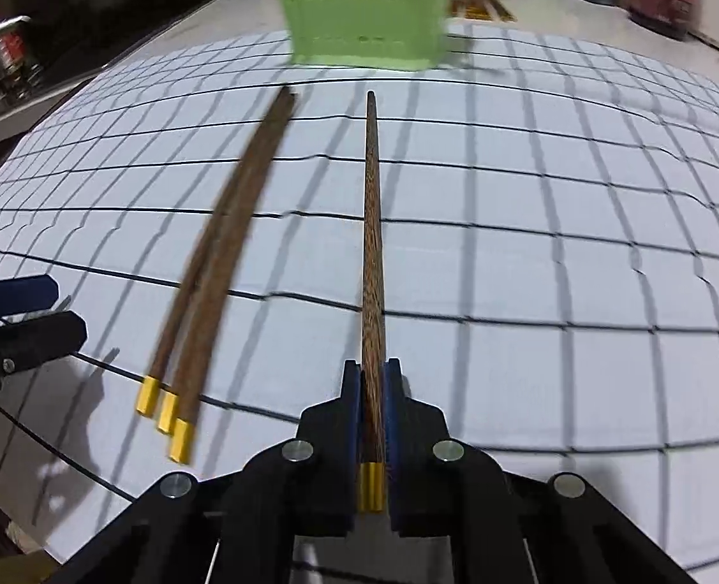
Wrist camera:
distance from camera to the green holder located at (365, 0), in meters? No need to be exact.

That's 0.24 meters.

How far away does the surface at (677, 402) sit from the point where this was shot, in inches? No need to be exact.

About 4 inches from the camera.

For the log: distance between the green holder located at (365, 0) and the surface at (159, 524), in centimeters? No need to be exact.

Just about 32 centimeters.

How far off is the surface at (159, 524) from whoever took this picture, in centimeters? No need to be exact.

It's roughly 5 centimeters from the lens.

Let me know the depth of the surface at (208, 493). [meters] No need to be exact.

It's about 0.07 meters away.

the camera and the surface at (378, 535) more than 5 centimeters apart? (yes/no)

yes

